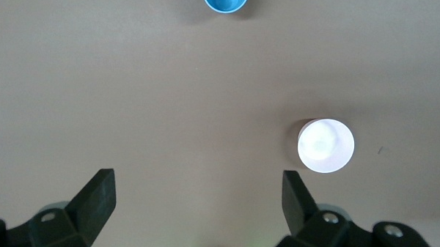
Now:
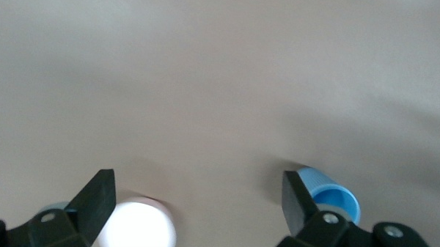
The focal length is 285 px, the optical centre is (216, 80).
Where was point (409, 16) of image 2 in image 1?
out of view
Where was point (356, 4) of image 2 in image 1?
out of view
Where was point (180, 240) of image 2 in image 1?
[355, 141]
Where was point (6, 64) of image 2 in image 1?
[171, 64]
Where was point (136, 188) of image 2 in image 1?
[307, 116]
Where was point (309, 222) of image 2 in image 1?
on the gripper
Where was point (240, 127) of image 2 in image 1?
[370, 34]
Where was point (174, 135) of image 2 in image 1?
[321, 63]
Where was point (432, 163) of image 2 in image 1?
out of view
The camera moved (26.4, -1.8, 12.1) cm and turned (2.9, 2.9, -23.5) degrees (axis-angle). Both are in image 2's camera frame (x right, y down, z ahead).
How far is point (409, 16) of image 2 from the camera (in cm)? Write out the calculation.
Same point in image 1: out of view, so can't triangulate
Estimated depth ≈ 47.8 cm
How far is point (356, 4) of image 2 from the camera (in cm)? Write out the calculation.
Same point in image 1: out of view, so can't triangulate
Estimated depth ≈ 48.0 cm
